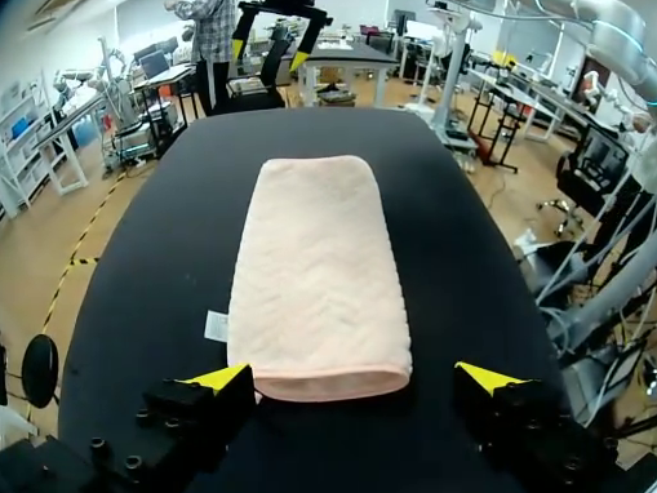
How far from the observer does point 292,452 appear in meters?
0.195

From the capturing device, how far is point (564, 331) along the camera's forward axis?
718mm

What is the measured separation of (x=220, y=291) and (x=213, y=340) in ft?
0.208

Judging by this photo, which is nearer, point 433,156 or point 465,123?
point 433,156

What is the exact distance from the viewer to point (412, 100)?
2.894 metres

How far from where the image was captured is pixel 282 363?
214mm

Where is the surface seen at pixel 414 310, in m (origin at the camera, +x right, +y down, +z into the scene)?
(0.099, 0.073, 0.298)

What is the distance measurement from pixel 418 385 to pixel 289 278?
172 mm

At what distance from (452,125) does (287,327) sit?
8.313ft

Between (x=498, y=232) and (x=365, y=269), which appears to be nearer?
(x=365, y=269)

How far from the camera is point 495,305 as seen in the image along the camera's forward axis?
0.301 meters

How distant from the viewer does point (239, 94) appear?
1.850 meters

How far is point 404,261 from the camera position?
34.7 cm

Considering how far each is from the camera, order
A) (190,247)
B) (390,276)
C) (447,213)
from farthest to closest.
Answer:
(447,213)
(190,247)
(390,276)

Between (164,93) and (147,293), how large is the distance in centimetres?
405.9

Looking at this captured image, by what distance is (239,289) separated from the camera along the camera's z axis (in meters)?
0.269

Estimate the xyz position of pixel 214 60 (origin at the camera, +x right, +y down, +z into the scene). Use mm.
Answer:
(-866, -1394, 1561)

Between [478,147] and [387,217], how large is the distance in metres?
2.219

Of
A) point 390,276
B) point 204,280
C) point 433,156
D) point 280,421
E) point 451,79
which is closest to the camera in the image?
point 280,421

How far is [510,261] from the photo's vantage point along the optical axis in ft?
1.154

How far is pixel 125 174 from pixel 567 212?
3.629m

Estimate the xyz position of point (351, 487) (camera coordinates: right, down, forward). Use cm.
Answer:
(1.6, 21.2, 17.2)

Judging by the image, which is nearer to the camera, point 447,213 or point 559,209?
point 447,213
